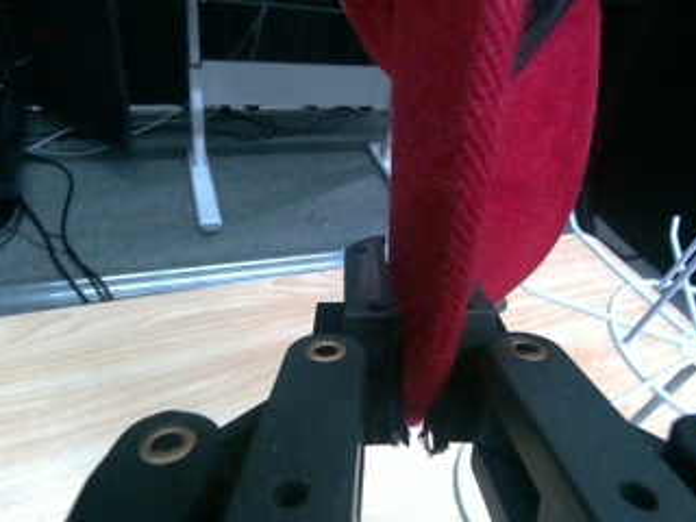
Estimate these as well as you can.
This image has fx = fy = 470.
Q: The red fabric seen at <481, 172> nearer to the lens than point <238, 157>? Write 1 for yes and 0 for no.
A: 1
